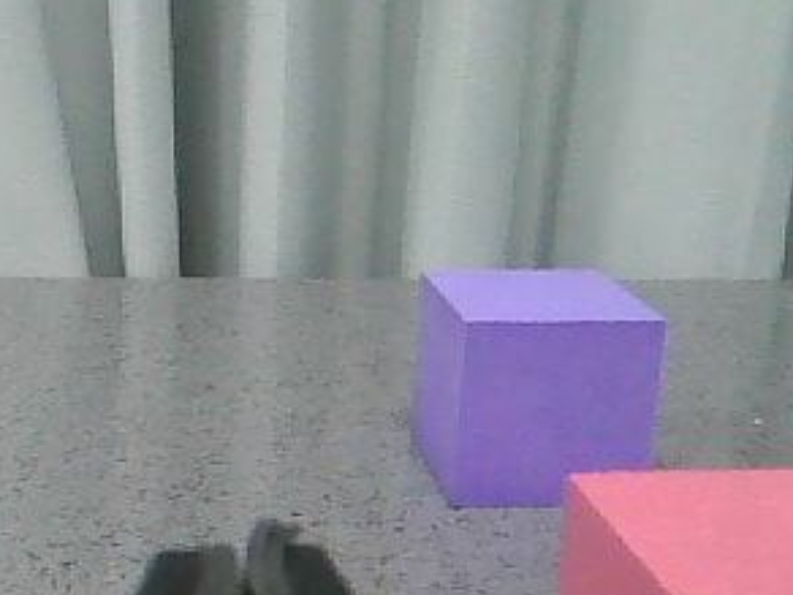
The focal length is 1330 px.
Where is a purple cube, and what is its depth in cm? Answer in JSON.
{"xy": [539, 370], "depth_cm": 39.6}
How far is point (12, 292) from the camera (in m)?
0.630
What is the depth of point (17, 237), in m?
0.657
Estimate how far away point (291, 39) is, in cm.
63.6
